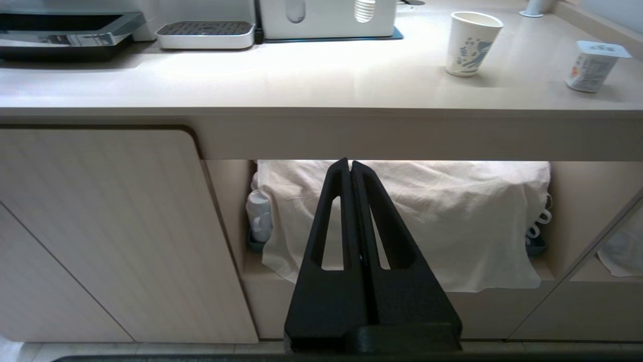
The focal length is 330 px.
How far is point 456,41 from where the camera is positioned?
1.761 feet

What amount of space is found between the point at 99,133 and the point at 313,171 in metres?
0.46

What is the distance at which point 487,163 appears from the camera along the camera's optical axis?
2.690 ft

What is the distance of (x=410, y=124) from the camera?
50.2cm

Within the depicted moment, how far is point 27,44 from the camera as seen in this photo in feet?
1.83

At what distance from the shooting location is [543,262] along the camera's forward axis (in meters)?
0.86

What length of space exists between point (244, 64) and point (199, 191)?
0.807ft

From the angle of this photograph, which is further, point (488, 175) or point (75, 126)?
point (488, 175)

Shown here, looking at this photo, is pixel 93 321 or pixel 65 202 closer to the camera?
pixel 65 202

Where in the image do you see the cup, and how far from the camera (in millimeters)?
(470, 42), 522 millimeters

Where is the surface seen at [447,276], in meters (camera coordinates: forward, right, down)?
(0.830, 0.322, 0.231)

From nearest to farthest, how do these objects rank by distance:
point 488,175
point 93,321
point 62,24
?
point 62,24 < point 488,175 < point 93,321

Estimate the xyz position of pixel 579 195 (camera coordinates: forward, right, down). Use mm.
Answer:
(748, 597, 23)

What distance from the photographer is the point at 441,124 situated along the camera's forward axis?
19.68 inches

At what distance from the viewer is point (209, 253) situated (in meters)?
0.72

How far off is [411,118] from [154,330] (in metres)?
1.00

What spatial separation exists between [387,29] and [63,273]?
3.088 ft

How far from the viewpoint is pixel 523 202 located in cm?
77.4
